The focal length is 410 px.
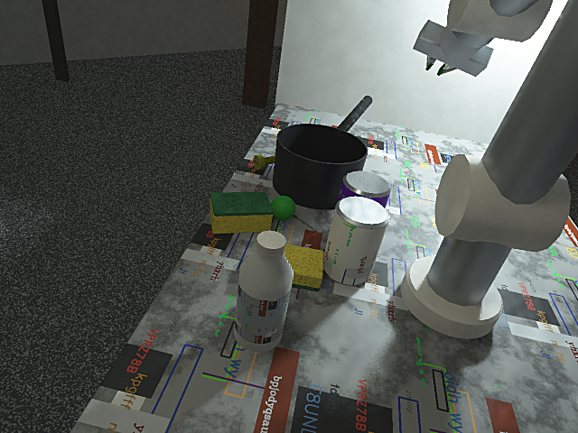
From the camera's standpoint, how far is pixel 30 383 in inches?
44.49

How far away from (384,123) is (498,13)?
59.1cm

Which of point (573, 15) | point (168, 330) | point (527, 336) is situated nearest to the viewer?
point (573, 15)

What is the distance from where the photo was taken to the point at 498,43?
100.6 centimetres

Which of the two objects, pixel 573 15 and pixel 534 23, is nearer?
pixel 573 15

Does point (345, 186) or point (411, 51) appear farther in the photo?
point (411, 51)

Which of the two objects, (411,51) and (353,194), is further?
(411,51)

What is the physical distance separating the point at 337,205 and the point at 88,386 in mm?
984

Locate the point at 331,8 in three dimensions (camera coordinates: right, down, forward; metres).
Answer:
(0.107, -0.519, 1.029)

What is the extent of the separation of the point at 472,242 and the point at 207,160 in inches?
77.93

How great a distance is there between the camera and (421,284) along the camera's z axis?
563mm

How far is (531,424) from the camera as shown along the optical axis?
17.74 inches

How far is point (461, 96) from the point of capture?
108.7 cm

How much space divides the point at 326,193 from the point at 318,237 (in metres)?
0.09

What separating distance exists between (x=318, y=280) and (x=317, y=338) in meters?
0.08

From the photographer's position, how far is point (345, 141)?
825 millimetres

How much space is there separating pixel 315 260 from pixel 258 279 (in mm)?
177

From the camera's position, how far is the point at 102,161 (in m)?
2.14

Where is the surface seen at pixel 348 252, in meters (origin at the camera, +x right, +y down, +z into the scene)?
(0.080, 0.048, 0.556)

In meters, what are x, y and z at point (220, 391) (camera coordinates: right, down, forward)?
(-0.071, 0.184, 0.431)

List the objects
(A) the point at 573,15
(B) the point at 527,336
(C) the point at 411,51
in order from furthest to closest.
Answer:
(C) the point at 411,51 → (B) the point at 527,336 → (A) the point at 573,15

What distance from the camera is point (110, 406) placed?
0.40 m

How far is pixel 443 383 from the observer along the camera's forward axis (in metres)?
0.48
